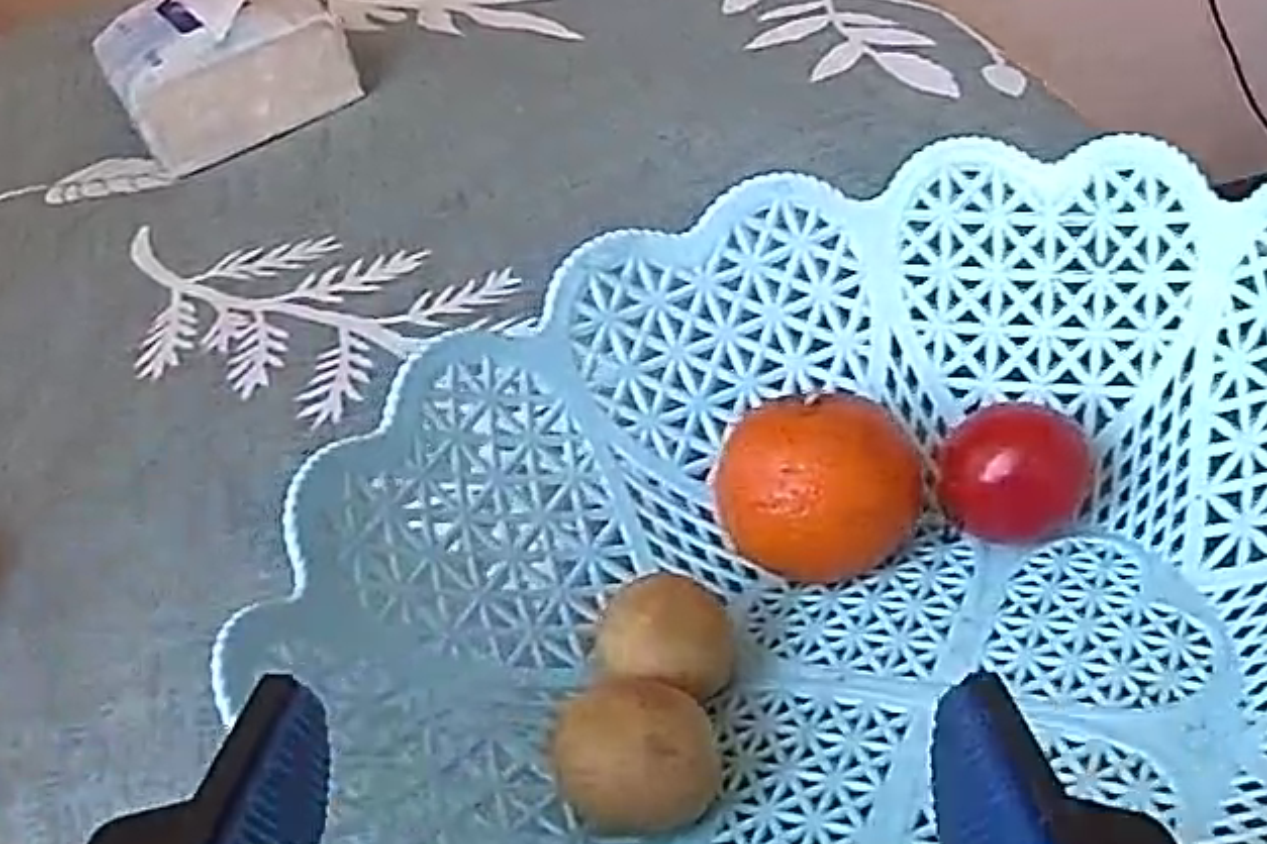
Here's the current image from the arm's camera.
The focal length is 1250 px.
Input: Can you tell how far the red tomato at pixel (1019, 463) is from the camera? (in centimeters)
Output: 22.3 cm
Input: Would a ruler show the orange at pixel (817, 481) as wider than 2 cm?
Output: yes
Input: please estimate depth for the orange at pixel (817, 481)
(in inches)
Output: 8.9 in
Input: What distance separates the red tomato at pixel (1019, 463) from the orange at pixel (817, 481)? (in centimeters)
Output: 3.8 cm
